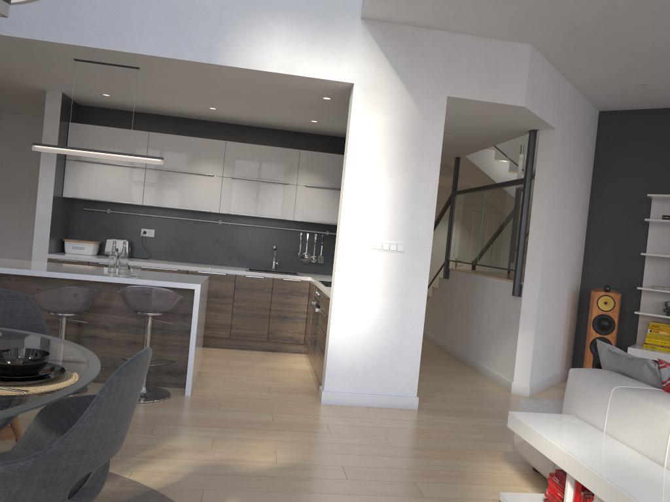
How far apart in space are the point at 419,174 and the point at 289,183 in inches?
89.2

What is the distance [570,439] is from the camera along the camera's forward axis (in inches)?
102

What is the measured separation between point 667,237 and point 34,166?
758 centimetres

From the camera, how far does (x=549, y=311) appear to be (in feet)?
18.7

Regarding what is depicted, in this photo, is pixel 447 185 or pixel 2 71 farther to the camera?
pixel 447 185

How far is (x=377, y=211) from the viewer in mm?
4536

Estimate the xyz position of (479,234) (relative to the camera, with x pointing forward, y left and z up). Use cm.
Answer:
(657, -164, 18)

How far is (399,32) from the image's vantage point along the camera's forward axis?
14.8 ft

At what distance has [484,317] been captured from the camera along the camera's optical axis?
630 cm

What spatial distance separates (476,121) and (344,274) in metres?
2.05

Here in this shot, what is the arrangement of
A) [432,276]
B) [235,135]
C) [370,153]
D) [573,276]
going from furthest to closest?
[432,276] → [235,135] → [573,276] → [370,153]

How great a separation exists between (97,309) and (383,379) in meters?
2.29

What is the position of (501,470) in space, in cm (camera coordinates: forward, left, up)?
(348, -100, -132)

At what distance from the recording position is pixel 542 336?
18.3 feet

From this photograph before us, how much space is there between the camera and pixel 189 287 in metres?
4.36

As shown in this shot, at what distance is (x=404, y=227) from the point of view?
4.57 metres

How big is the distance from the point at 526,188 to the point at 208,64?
3.10 metres

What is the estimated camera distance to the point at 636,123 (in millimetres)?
6252

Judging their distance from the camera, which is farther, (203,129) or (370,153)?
(203,129)

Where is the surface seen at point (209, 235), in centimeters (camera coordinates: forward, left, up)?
(671, 145, 18)

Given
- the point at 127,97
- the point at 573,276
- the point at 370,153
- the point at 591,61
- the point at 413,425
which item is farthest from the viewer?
the point at 573,276

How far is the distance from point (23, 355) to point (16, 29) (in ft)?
10.7

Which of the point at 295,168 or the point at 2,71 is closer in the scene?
the point at 2,71
